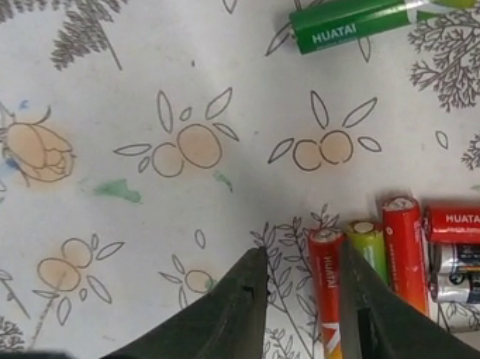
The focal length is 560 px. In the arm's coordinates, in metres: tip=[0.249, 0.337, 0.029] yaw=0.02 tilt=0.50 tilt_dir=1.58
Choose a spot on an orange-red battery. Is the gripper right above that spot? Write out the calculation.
Orange-red battery: pixel (324, 241)
Going straight down, the gripper lands at: (302, 244)
Error right in the image ≈ 0.006 m
Error up in the image ≈ 0.003 m
Image right, in the arm's axes = (cos(yaw), sin(yaw)) = (cos(0.02), sin(0.02)) = (1.000, 0.020)
Image up, in the arm's axes = (-sin(yaw), cos(yaw)) = (-0.020, 1.000)
Move = error right × image right + error up × image up = 0.006 × (1.000, 0.020) + 0.003 × (-0.020, 1.000) = (0.006, 0.003) m
New position = tip + move = (0.249, 0.337) + (0.006, 0.003) = (0.255, 0.340) m
Length of the move = √(0.006² + 0.003²) = 0.007 m
Lined up (within 0.02 m)? 0.007 < 0.02, so yes
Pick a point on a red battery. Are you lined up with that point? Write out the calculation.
Red battery: pixel (401, 213)
Going straight down, the gripper lands at: (302, 244)
Error right in the image ≈ 0.026 m
Error up in the image ≈ 0.012 m
Image right, in the arm's axes = (cos(yaw), sin(yaw)) = (cos(0.02), sin(0.02)) = (1.000, 0.020)
Image up, in the arm's axes = (-sin(yaw), cos(yaw)) = (-0.020, 1.000)
Move = error right × image right + error up × image up = 0.026 × (1.000, 0.020) + 0.012 × (-0.020, 1.000) = (0.026, 0.013) m
New position = tip + move = (0.249, 0.337) + (0.026, 0.013) = (0.275, 0.350) m
Length of the move = √(0.026² + 0.013²) = 0.029 m
Lined up (within 0.02 m)? 0.029 ≥ 0.02, so no
